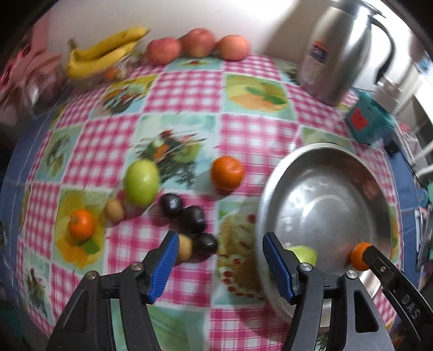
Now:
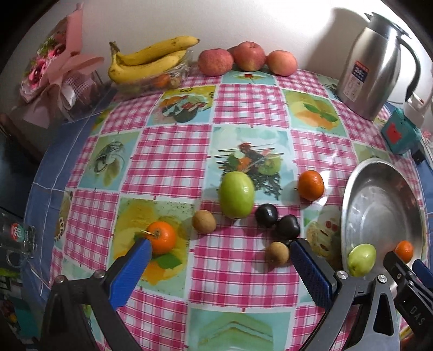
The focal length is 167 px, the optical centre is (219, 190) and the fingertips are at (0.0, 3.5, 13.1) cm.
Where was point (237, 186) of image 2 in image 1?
[137, 175]
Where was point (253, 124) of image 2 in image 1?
[180, 111]
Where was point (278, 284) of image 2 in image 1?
[186, 281]
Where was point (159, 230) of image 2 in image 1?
[77, 217]
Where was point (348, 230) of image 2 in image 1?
[280, 227]
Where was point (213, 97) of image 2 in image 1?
[151, 86]
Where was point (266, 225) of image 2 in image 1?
[170, 216]
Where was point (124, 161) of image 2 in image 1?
[67, 154]
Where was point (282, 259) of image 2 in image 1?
[184, 253]
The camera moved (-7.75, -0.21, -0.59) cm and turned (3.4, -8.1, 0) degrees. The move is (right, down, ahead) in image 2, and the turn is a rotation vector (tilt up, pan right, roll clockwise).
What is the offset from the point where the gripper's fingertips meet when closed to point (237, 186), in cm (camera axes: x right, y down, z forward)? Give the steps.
Match in image 1: (137, 175)
Lens distortion: too large to triangulate
Estimated depth ≈ 16.5 cm
Right of the camera = (x − centre x) × depth ÷ focal length = (237 − 219) × 16.5 ÷ 167 = 1.8 cm
Down from the camera = (y − centre y) × depth ÷ focal length = (186 − 190) × 16.5 ÷ 167 = -0.4 cm
From the fingertips = (right, down, depth) − fingertips = (1.8, -0.4, 16.5) − (0.0, 3.5, 13.1) = (1.8, -3.9, 3.4) cm
Between the fingers? no
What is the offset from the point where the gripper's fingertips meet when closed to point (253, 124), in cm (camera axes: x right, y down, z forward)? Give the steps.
Match in image 1: (180, 111)
Lens distortion: too large to triangulate
Estimated depth ≈ 23.9 cm
Right of the camera ≈ 5.2 cm
Down from the camera ≈ -10.1 cm
From the fingertips = (right, down, depth) − fingertips = (5.2, -10.1, 23.9) − (0.0, 3.5, 13.1) = (5.2, -13.6, 10.8) cm
Between the fingers? no
